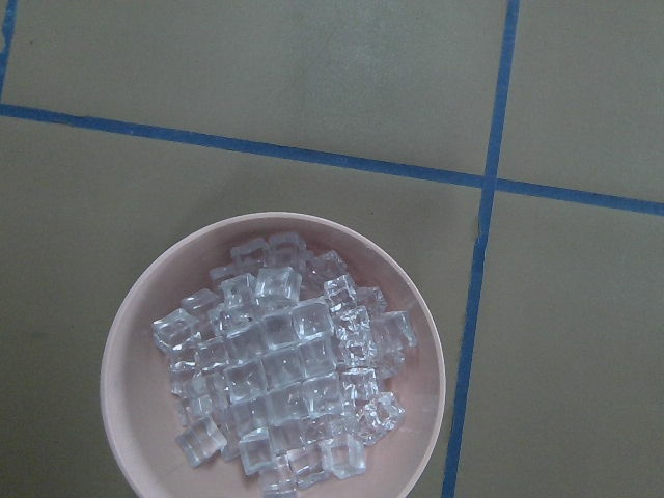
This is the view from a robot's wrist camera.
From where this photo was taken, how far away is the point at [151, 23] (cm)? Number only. 39.1
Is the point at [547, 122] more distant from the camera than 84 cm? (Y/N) N.
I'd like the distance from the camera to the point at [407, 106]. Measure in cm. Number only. 39.2
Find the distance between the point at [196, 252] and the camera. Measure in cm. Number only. 30.4
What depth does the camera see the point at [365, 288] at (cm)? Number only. 33.7
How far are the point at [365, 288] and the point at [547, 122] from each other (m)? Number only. 0.209
